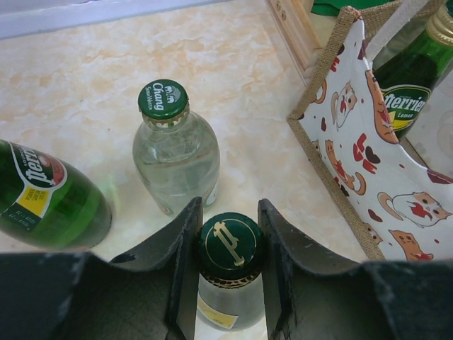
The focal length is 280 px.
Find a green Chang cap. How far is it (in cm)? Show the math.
Position in the image: (163, 99)
Edge pixels: (138, 100), (187, 100)
Size in pixels = 187 − 138 = 49 px
True size ≈ 2.7 cm
Distance from the camera = focal length × true size ÷ size in pixels = 280 × 2.7 ÷ 49 = 15.4 cm
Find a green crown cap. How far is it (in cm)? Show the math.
Position in the image: (230, 237)
Edge pixels: (230, 212), (230, 280)
Size in pixels = 280 − 212 = 68 px
True size ≈ 2.4 cm
Distance from the camera = focal length × true size ÷ size in pixels = 280 × 2.4 ÷ 68 = 9.9 cm
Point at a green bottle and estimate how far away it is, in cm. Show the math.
Position in the image: (52, 208)
Edge pixels: (35, 245), (61, 161)
Size in pixels = √((61 − 35)² + (245 − 161)²) = 88 px
True size ≈ 6.5 cm
Distance from the camera = focal length × true size ÷ size in pixels = 280 × 6.5 ÷ 88 = 20.7 cm
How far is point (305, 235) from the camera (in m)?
0.095
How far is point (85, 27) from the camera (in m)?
0.398
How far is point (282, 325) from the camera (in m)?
0.082
